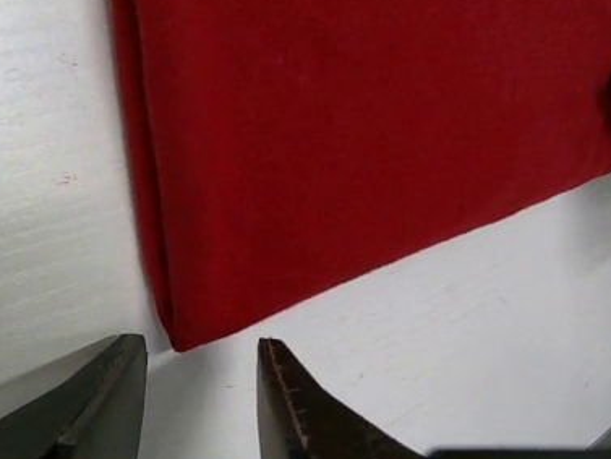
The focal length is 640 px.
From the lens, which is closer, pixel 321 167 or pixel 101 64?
pixel 101 64

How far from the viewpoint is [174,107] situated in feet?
0.446

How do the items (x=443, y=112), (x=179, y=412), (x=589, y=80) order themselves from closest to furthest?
1. (x=179, y=412)
2. (x=443, y=112)
3. (x=589, y=80)

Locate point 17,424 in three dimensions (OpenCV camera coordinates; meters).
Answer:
(-0.041, 0.028, 0.085)

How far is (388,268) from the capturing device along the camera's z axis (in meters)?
0.206

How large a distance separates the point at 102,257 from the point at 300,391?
0.187 feet

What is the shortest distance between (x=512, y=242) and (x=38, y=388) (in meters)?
0.189

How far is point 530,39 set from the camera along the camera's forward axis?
0.747ft

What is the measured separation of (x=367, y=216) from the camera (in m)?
0.186

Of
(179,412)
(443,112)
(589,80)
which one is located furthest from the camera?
(589,80)

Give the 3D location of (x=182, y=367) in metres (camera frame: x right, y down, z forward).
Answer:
(-0.031, 0.034, 0.155)

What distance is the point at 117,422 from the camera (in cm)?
11.9

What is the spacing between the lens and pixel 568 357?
308 millimetres

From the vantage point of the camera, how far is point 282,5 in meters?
0.153

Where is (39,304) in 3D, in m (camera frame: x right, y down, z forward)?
(-0.056, 0.015, 0.127)

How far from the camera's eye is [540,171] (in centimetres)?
24.6

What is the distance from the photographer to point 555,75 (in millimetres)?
241

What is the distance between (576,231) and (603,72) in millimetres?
67

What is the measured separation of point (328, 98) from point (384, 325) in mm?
79

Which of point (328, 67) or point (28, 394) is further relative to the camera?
point (328, 67)

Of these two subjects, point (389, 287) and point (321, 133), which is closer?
point (321, 133)

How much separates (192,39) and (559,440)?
0.274 meters
